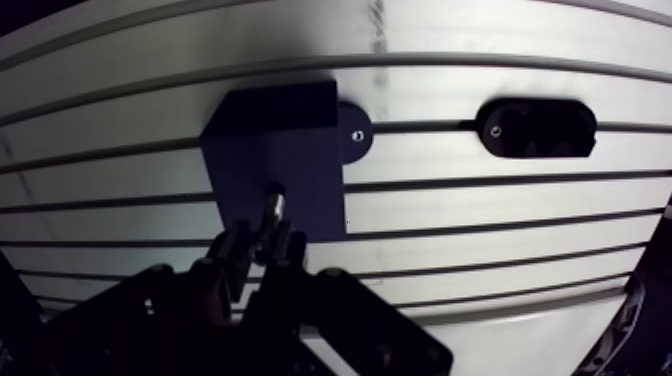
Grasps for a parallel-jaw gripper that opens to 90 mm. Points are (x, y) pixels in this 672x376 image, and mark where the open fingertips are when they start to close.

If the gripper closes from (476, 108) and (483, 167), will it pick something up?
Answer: No

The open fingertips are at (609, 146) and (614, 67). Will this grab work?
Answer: No

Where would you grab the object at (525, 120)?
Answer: [[534, 78], [546, 167]]

